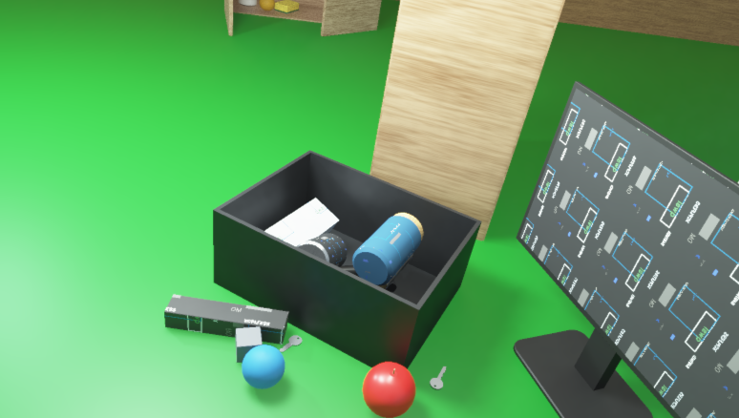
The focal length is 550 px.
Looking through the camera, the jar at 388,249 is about 38 inches away.
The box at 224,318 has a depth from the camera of 37 inches.
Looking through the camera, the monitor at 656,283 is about 32 inches away.
